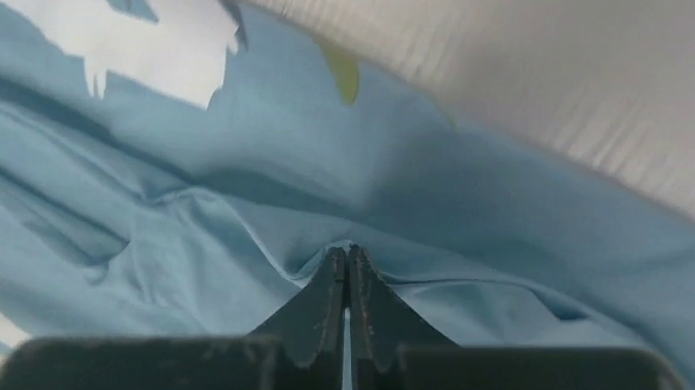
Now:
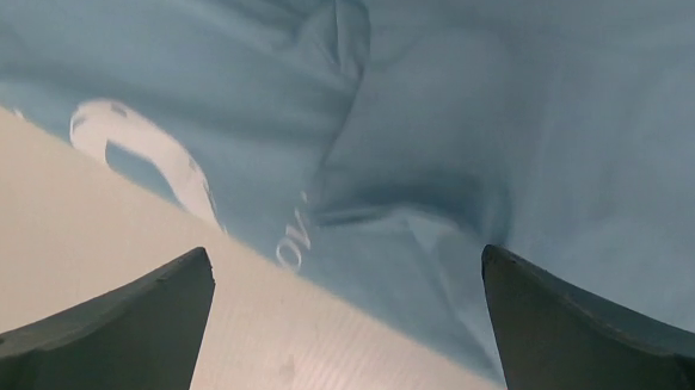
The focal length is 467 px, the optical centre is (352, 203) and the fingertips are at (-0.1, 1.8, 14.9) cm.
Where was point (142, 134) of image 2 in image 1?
[2, 328]
